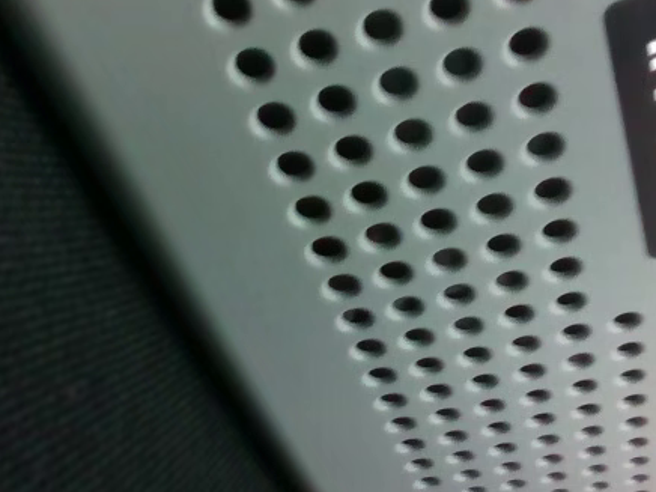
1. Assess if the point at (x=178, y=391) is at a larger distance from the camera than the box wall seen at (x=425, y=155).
Yes
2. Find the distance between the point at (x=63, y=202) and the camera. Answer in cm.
The point at (x=63, y=202) sits about 17.6 cm away.
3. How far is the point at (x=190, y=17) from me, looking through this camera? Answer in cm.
14.2 cm, roughly.
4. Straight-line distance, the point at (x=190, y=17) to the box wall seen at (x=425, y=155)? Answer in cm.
It's about 4.8 cm.
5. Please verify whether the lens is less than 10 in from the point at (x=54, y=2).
Yes
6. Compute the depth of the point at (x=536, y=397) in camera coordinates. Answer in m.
I'd say 0.218 m.
